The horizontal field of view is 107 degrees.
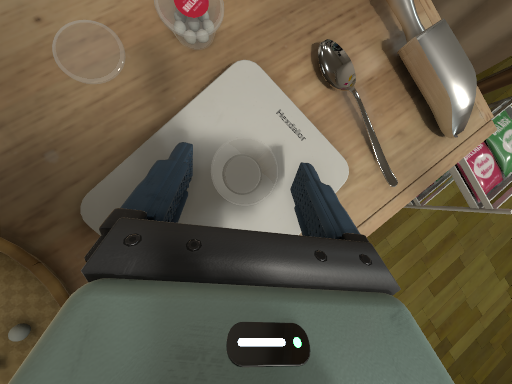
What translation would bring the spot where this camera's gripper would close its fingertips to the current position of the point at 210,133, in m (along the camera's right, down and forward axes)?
(-0.036, -0.038, 0.031)

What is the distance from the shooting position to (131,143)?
0.615ft

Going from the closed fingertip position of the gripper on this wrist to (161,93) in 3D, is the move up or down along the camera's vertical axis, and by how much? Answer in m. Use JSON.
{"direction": "up", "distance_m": 0.082}

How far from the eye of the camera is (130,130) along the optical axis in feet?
0.615

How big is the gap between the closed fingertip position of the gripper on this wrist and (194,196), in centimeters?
6.1

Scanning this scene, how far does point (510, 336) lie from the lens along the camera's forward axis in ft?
4.233

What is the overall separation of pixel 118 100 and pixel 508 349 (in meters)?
2.443

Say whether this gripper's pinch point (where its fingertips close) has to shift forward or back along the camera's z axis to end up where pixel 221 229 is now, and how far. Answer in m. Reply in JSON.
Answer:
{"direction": "back", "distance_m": 0.085}

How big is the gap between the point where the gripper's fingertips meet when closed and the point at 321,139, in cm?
10.0

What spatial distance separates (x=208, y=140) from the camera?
0.598 ft

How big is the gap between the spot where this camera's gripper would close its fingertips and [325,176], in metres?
0.096

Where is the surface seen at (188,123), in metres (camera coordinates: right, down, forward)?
(-0.064, -0.065, 0.180)

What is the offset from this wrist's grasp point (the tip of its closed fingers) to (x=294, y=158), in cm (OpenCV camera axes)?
(4.8, -1.6, 4.4)

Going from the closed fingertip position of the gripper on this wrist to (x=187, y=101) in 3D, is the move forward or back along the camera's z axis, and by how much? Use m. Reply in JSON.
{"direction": "forward", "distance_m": 0.045}

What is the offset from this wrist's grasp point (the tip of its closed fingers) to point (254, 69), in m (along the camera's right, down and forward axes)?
(0.006, -0.105, 0.039)

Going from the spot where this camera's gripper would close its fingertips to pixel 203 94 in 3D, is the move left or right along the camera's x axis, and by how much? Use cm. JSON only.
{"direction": "left", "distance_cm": 4.3}

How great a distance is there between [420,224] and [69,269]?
5.190 ft

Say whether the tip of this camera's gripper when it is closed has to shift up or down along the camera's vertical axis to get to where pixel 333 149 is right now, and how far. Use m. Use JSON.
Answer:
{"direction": "up", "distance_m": 0.027}

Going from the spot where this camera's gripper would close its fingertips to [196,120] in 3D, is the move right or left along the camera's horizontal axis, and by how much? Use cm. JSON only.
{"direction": "left", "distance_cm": 4.9}

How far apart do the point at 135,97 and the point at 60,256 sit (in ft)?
0.545
